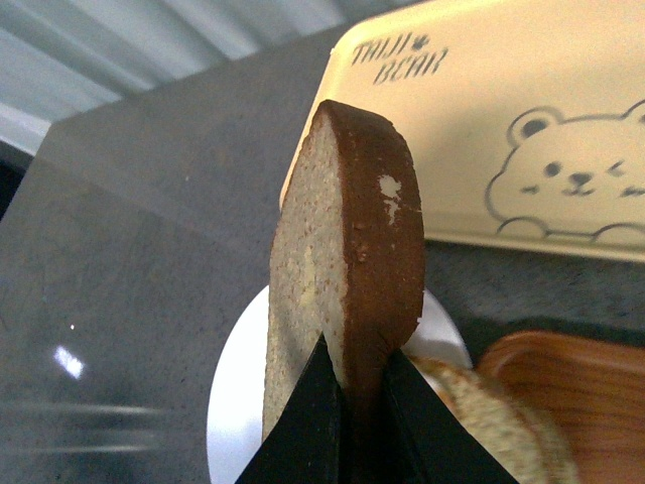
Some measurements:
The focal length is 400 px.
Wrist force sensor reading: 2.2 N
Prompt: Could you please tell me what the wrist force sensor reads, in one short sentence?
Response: The wrist force sensor reads 2.2 N.

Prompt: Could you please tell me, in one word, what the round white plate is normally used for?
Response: Serving

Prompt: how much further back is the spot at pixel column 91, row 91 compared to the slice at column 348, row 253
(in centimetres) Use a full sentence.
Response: Relative to the slice at column 348, row 253, the spot at pixel column 91, row 91 is further back by 69.2 centimeters.

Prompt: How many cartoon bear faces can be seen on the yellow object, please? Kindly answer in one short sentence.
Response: There is one cartoon bear face on the yellow object.

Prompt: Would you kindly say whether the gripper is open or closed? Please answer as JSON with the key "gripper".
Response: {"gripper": "closed"}

